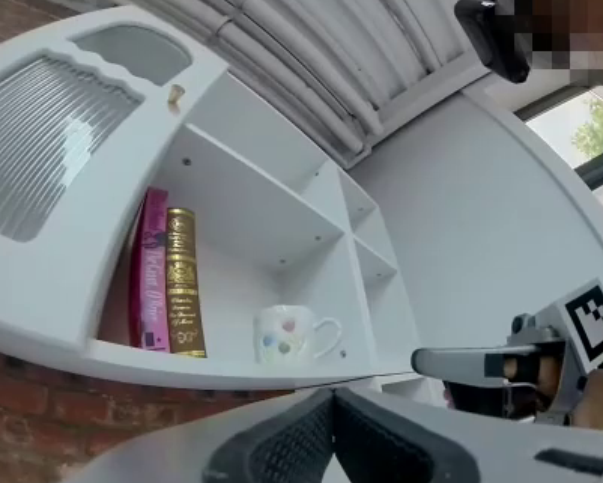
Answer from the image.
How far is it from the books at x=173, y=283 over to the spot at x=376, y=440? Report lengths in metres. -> Roughly 0.284 metres.
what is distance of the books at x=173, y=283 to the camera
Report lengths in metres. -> Close to 0.270 metres.
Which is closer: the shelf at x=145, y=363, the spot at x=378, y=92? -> The closer one is the shelf at x=145, y=363.
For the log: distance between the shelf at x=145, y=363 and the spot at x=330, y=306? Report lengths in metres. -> Around 0.379 metres.
